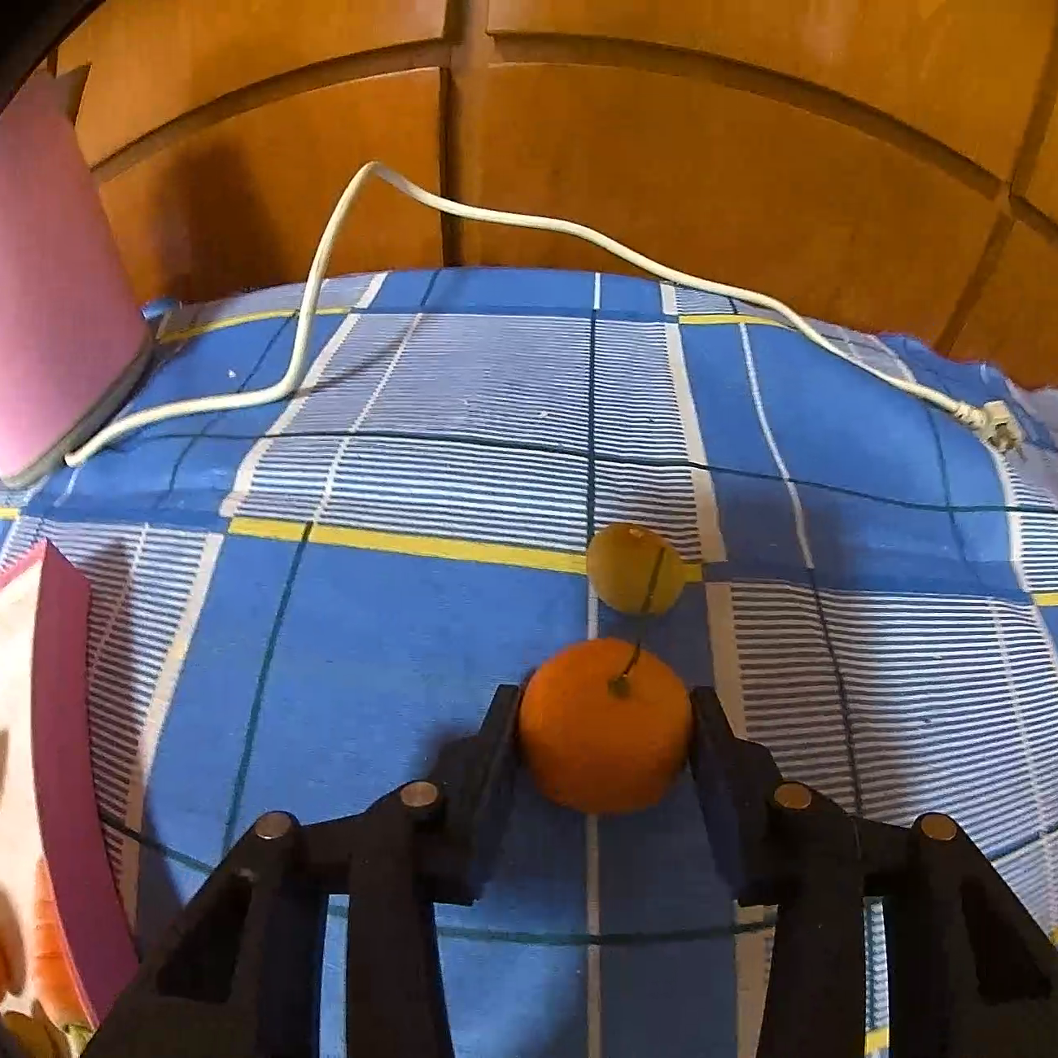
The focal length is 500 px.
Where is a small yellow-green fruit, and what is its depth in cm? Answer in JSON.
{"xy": [636, 568], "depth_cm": 13.7}
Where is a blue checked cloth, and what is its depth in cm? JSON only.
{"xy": [461, 424], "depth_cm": 18.2}
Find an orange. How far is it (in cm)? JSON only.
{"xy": [604, 729], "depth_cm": 9.7}
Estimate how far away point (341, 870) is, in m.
0.061
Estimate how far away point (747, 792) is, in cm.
7.7
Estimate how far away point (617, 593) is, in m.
0.139
